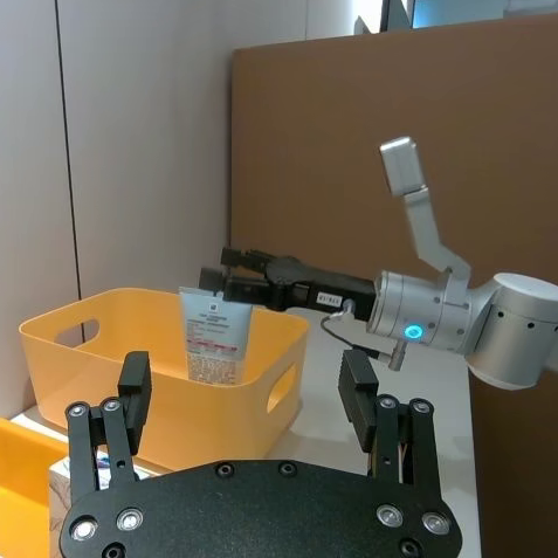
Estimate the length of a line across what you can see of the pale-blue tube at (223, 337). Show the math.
Real span ≈ 6.5 cm
Opposite edges: (184, 334), (248, 340)
Span in the image = √((248 − 184)² + (340 − 334)²) = 64 px
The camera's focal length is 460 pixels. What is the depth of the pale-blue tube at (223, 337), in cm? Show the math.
Distance = focal length × real span ÷ span in the image = 460 × 6.5 ÷ 64 = 46.7 cm
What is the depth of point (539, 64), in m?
0.67
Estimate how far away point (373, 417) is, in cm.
15.8
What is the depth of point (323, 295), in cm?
39.3
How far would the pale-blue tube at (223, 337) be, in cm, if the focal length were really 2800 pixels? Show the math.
Distance = focal length × real span ÷ span in the image = 2800 × 6.5 ÷ 64 = 284.4 cm
